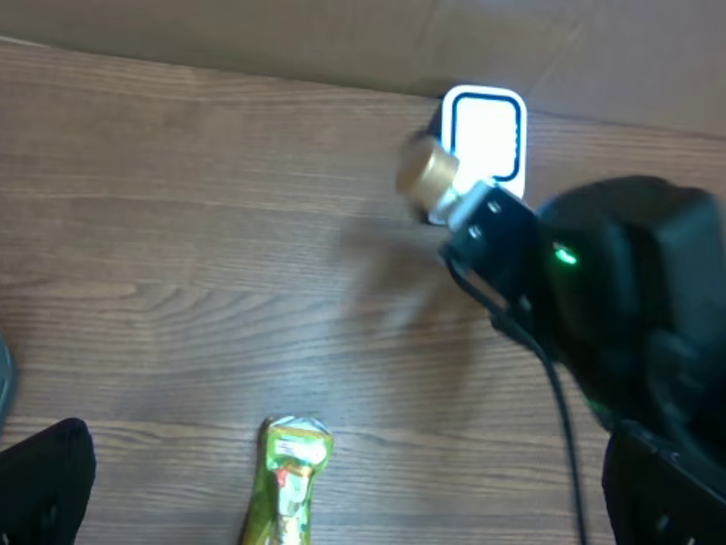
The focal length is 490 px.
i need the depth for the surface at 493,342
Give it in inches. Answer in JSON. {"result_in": 20.0}
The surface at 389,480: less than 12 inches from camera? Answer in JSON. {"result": false}
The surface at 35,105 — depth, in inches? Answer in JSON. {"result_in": 19.2}
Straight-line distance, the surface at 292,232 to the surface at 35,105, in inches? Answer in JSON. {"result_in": 11.6}
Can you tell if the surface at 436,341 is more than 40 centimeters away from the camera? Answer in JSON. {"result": true}
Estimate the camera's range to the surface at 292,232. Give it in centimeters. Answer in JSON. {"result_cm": 50.1}
